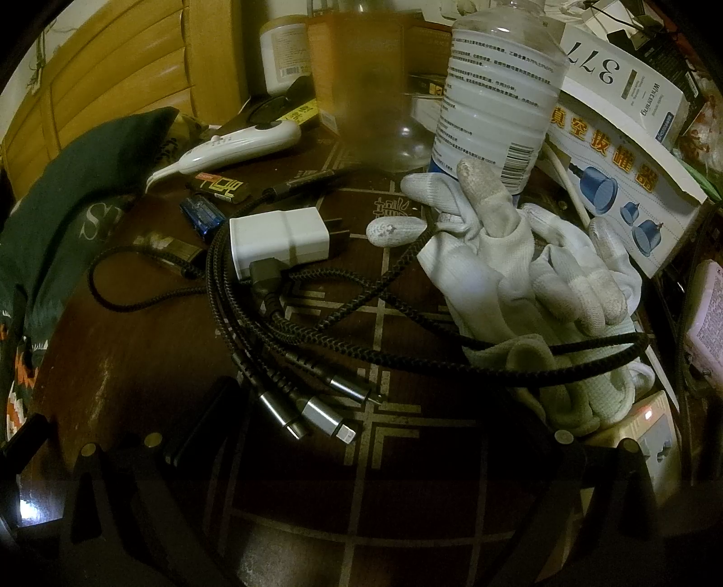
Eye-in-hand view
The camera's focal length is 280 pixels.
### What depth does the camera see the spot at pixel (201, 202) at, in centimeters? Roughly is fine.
Around 20 cm.

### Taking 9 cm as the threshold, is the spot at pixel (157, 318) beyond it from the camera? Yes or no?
Yes.

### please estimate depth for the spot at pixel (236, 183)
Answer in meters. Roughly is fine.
Around 0.20 m.

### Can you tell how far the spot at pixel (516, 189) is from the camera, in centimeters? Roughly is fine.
Around 17 cm.

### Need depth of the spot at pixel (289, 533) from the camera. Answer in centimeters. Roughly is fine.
Around 8 cm.

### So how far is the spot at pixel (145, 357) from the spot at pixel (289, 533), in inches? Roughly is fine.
Around 5 in.

